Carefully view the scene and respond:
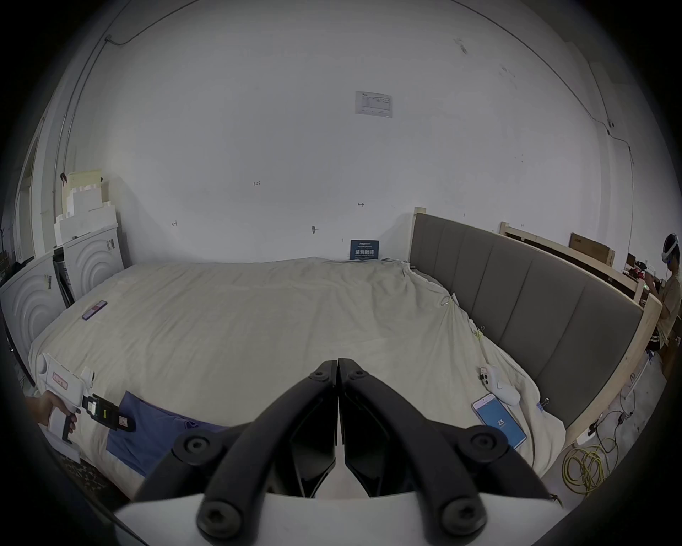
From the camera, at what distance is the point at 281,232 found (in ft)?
3.784

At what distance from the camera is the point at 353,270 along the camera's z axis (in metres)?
1.006

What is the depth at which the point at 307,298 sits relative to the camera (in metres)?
0.726

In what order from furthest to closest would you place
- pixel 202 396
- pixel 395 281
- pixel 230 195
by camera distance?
1. pixel 230 195
2. pixel 395 281
3. pixel 202 396

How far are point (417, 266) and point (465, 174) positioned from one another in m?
0.769

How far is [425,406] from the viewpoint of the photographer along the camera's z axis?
333 millimetres

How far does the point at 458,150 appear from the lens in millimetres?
1033

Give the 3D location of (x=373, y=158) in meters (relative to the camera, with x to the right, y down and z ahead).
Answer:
(0.185, -0.667, 1.039)

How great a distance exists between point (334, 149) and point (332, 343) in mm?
1011

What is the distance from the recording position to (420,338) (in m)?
0.517

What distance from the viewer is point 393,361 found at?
1.489ft

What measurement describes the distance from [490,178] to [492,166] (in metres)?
0.105

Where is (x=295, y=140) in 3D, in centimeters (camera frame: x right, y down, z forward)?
(-26.2, -74.8, 96.2)

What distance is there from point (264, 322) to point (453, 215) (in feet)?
4.229

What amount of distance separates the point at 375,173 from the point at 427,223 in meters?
0.429

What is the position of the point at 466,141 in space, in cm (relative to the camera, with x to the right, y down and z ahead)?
(84.7, -89.9, 100.7)

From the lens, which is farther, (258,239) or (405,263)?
(258,239)

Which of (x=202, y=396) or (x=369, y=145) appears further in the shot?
(x=369, y=145)

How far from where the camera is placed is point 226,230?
110.9 cm

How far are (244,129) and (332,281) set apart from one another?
3.342ft

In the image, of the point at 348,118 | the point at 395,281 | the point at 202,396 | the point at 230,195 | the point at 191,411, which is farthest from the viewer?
the point at 230,195

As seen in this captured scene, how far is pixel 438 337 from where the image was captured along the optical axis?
1.684ft

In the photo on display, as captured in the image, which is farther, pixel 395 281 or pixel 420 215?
pixel 420 215
